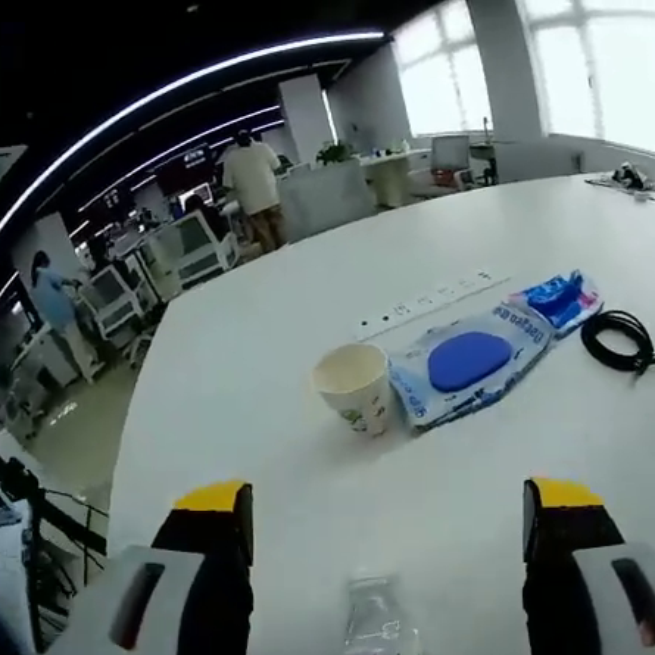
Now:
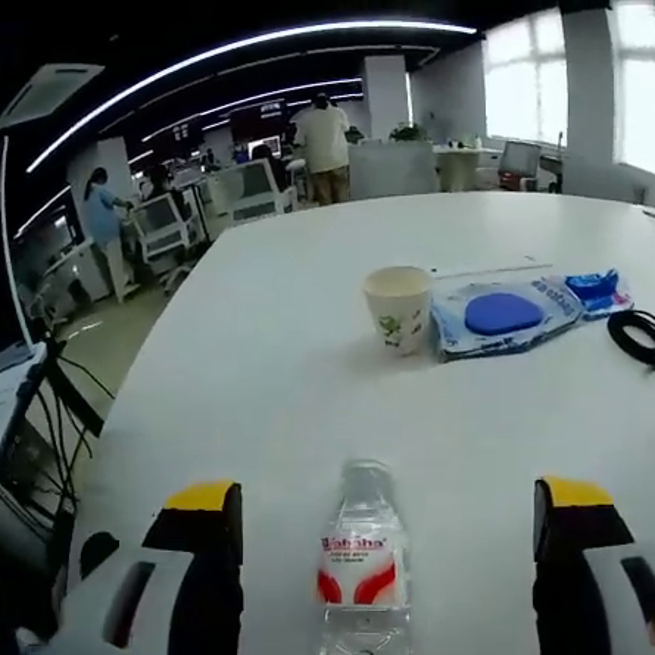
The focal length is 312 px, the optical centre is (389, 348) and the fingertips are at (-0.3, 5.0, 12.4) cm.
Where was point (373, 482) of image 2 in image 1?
[375, 603]
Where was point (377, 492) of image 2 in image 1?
[381, 608]
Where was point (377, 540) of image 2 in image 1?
out of view
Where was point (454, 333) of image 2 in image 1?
[421, 399]
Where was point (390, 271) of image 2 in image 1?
[340, 354]
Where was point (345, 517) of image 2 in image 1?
[357, 635]
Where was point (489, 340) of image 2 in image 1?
[460, 398]
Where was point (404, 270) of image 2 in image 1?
[353, 349]
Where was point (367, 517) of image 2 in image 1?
[377, 633]
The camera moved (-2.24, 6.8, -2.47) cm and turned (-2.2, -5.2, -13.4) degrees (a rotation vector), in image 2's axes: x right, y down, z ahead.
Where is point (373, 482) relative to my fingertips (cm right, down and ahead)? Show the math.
Match in image 1: (375, 603)
Lens distortion: too large to triangulate
Estimated depth ≈ 18.6 cm
Right of the camera ≈ -1.0 cm
Down from the camera ≈ 8.6 cm
From the fingertips = (right, down, depth) − fingertips = (-1.0, 8.6, 18.6) − (-0.3, 5.0, 12.4) = (-0.7, 3.6, 6.2) cm
If I closed now, would that point be between the fingertips? no
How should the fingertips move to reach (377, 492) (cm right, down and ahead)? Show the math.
Match in image 1: (381, 608)
Lens distortion: too large to triangulate
Estimated depth ≈ 17.9 cm
Right of the camera ≈ -0.7 cm
Down from the camera ≈ 8.9 cm
From the fingertips = (right, down, depth) − fingertips = (-0.7, 8.9, 17.9) − (-0.3, 5.0, 12.4) = (-0.4, 3.9, 5.5) cm
If I closed now, would that point be between the fingertips? no
